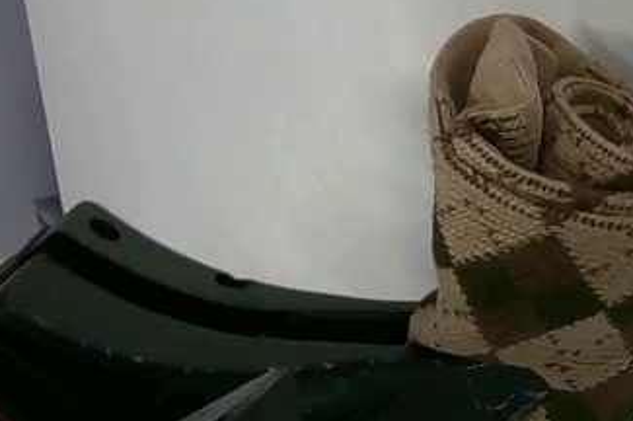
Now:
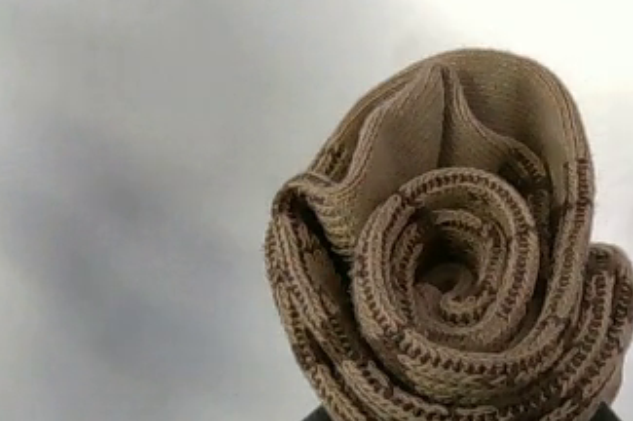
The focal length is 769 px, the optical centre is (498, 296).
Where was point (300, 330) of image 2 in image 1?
moved
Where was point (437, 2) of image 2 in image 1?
out of view
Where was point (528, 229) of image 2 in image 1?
moved
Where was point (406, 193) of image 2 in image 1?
moved
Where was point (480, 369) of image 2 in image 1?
moved
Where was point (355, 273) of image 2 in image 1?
moved
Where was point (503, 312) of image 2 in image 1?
moved
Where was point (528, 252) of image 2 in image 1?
moved
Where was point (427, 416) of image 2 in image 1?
moved
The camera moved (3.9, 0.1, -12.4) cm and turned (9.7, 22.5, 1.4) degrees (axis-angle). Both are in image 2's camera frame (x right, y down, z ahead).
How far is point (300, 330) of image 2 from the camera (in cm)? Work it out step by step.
In image 1: it moved, so can't triangulate
Depth ~ 10.2 cm
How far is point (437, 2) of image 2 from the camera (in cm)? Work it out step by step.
In image 1: out of view, so can't triangulate
Depth ~ 27.8 cm
